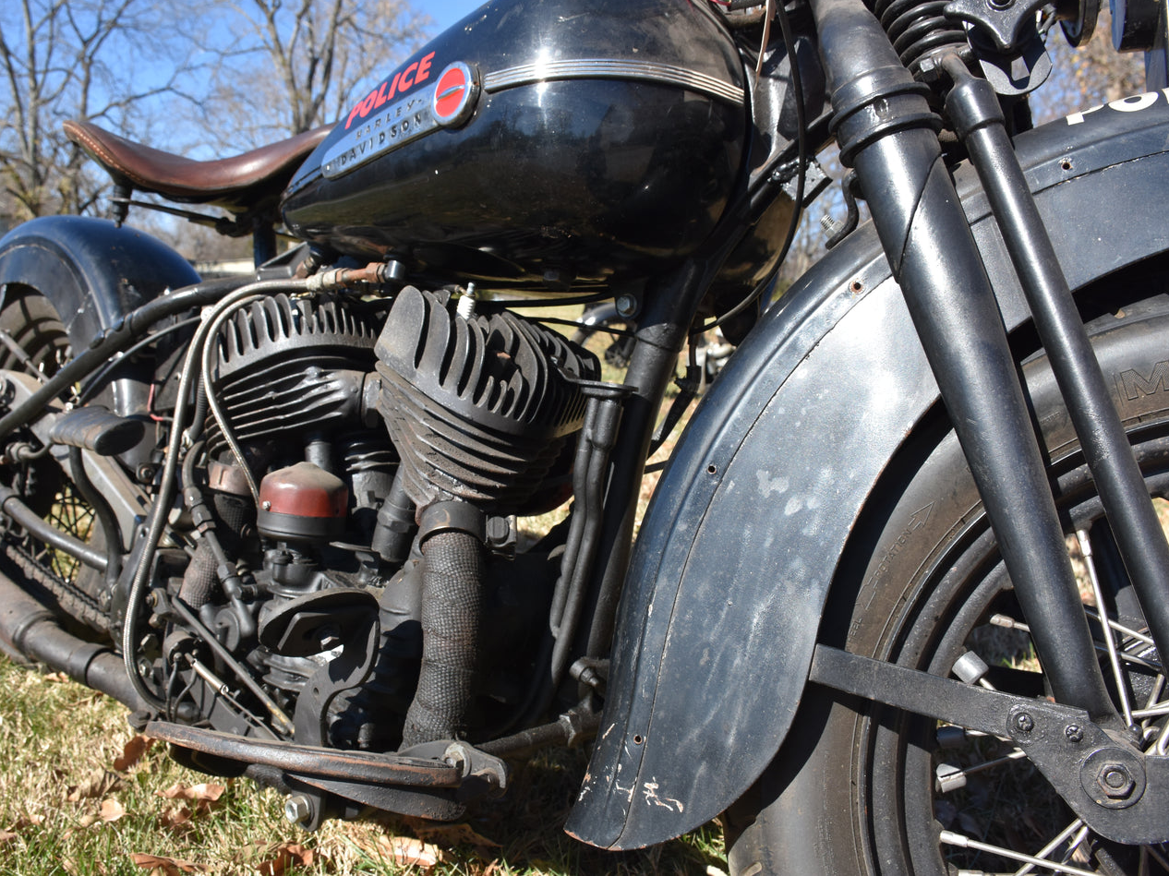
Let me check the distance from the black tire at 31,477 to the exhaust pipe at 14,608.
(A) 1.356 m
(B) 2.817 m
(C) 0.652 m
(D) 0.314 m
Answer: (D)
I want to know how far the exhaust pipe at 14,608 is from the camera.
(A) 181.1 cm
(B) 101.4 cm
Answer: (A)
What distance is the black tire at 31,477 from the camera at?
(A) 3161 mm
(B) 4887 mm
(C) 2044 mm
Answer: (C)
